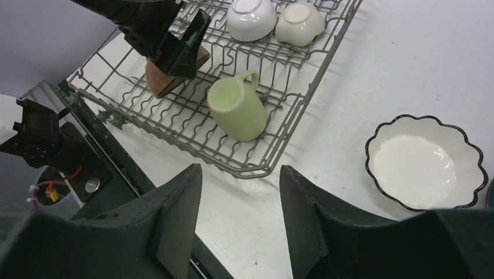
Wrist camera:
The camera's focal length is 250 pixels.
Prompt: How far apart sideways are the gripper tips and the small cream dish at (299, 22), and in what direction (centimeters)? Roughly is fine.
Response: right by 11

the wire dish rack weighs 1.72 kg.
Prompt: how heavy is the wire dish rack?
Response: the dish rack weighs 1.72 kg.

Prompt: My fingers vs the green mug at (236, 107): how far apart, left to right (centimeters)? Roughly is fine.
Response: left by 1

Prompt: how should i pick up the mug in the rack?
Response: gently, by its handle

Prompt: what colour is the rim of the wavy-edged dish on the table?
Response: the rim is black.

Prompt: How far ahead along the tool axis is the white bowl at (250, 17) from the TCP (centimeters)? Roughly is fine. Digits only.
Response: 42

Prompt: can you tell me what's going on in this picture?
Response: a black robot gripper is reaching into a wire dish rack holding a mug and some bowls, with a wavy-edged dish on the white table beside it.

Prompt: Should you shift left or right to be lined up with the white bowl at (250, 17)?
Response: right

